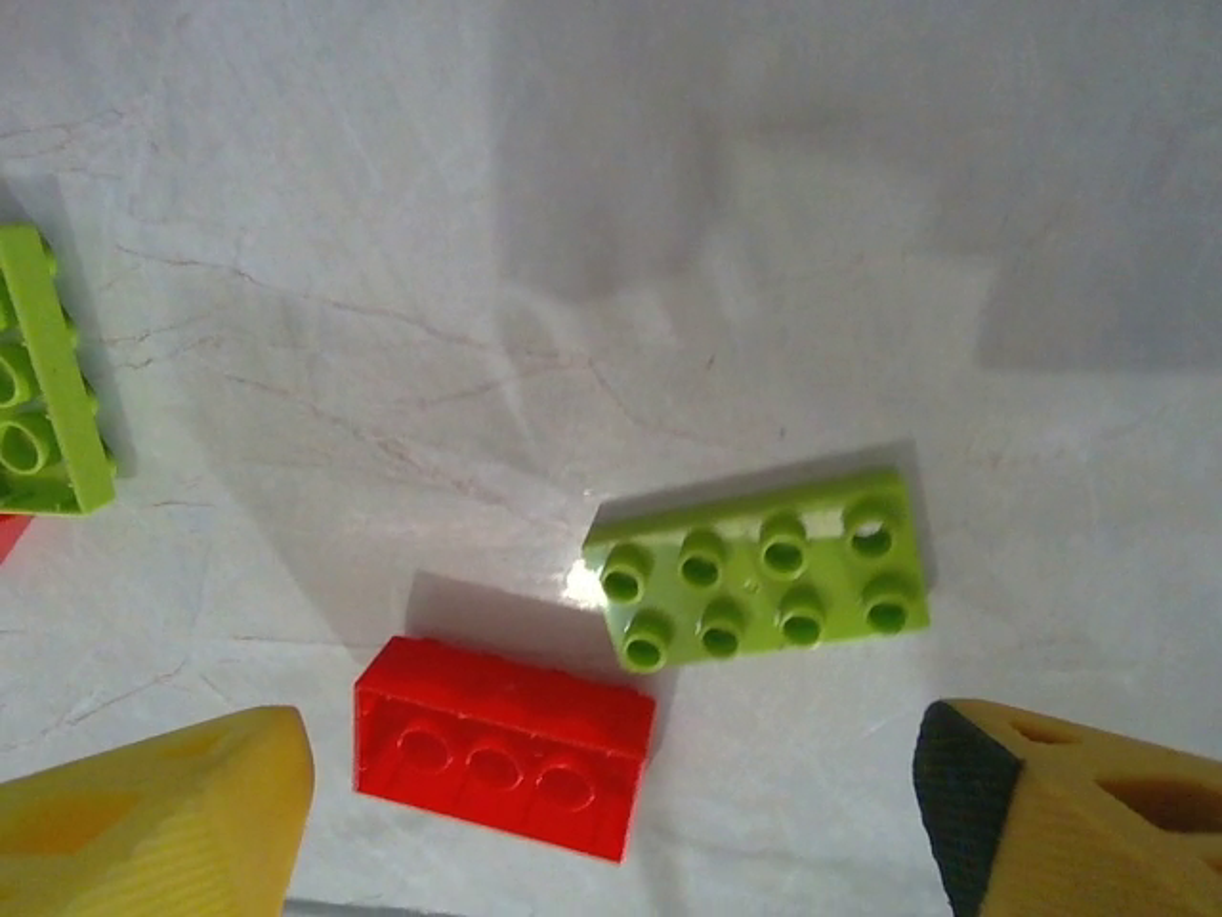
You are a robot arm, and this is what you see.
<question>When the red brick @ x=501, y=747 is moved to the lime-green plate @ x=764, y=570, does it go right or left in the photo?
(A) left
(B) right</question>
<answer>B</answer>
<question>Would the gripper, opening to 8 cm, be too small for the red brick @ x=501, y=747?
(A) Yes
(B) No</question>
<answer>B</answer>
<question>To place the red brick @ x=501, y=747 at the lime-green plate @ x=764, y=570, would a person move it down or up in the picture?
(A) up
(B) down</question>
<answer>A</answer>
